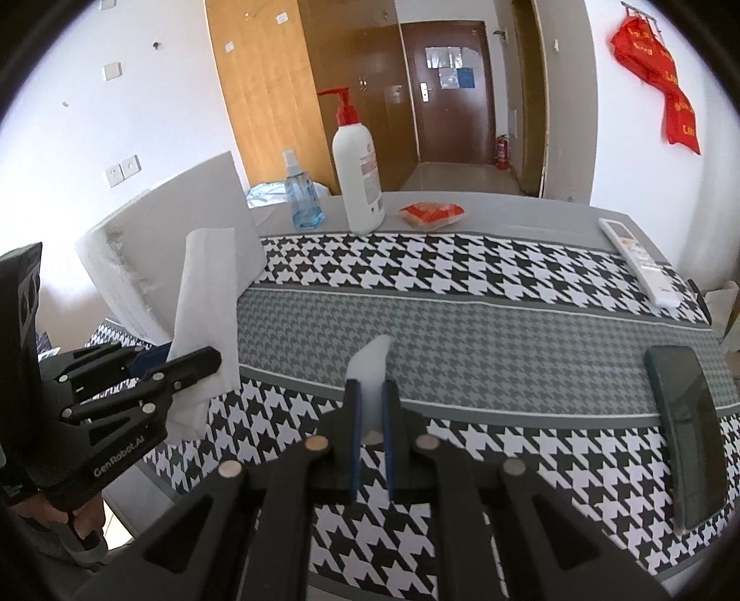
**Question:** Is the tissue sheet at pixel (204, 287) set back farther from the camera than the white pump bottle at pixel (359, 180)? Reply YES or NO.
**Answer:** NO

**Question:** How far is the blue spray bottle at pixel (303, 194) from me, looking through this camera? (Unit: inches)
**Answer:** 15.2 in

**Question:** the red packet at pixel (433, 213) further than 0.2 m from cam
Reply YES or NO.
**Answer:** YES

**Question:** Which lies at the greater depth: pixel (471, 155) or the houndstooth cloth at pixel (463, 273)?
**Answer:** Pixel (471, 155)

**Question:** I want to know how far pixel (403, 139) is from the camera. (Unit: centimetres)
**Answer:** 258.0 cm

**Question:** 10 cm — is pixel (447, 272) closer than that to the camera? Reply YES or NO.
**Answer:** NO

